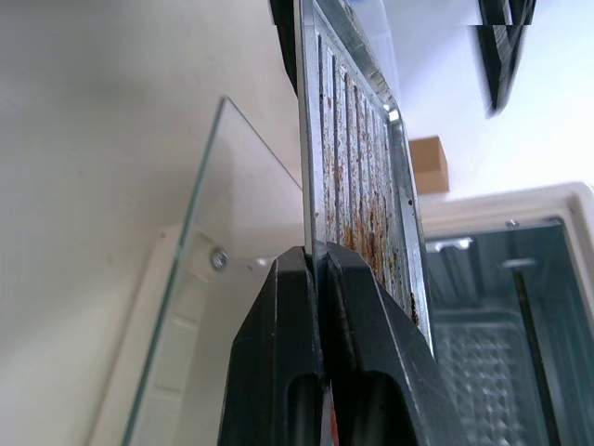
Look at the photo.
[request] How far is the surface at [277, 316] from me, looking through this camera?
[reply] approximately 6.7 cm
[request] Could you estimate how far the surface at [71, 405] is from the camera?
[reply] approximately 13.7 cm
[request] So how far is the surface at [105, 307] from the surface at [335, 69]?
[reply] approximately 14.2 cm
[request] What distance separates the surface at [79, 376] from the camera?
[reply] approximately 14.1 cm
